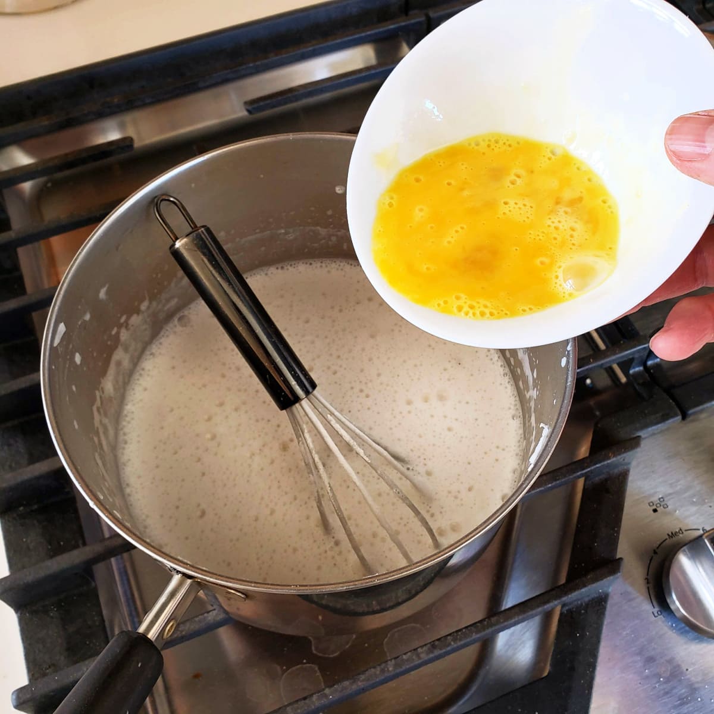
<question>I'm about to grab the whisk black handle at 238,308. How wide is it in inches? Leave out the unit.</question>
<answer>0.6</answer>
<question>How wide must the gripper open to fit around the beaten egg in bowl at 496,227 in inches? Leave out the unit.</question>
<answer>3.2</answer>
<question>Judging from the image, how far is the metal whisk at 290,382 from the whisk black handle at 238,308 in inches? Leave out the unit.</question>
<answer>1.3</answer>
